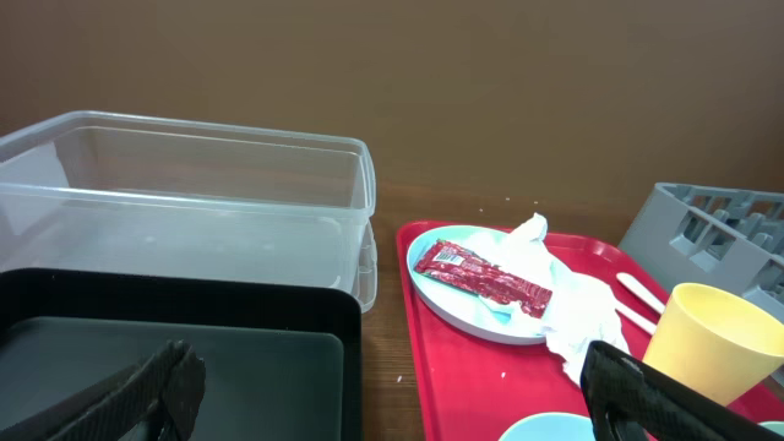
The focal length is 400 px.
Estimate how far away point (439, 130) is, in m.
0.59
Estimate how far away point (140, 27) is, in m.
0.49
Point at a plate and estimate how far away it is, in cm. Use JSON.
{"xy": [456, 305], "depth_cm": 38.4}
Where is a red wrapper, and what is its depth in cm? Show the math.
Pixel: (450, 263)
Opposite edges: (426, 254), (547, 302)
Size in the image = √((547 - 426)² + (302 - 254)²) = 130 px
Actual size ≈ 13.1 cm
Depth = focal length × actual size / size in the image = 400 × 13.1 / 130 = 40.3 cm
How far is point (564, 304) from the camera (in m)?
0.36
